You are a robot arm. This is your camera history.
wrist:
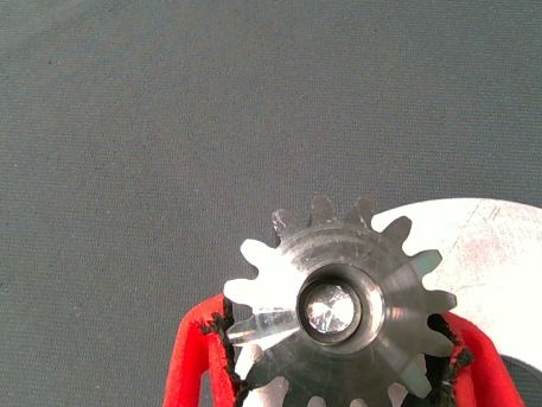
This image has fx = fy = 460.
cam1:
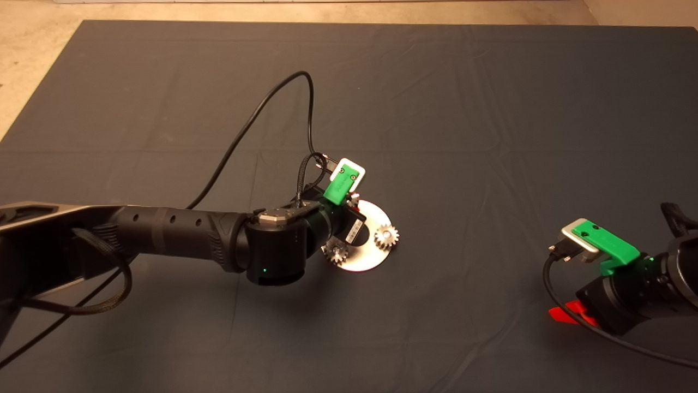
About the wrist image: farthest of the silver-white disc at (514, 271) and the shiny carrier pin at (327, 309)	The silver-white disc.
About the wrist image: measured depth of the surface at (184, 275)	0.136 meters.
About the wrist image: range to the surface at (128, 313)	0.133 meters.
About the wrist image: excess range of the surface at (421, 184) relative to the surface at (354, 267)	0.061 meters.
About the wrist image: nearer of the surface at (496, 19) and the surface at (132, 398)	The surface at (132, 398).
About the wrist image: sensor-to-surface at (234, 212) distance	0.141 meters.
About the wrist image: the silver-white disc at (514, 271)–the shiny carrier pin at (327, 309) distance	0.071 meters.
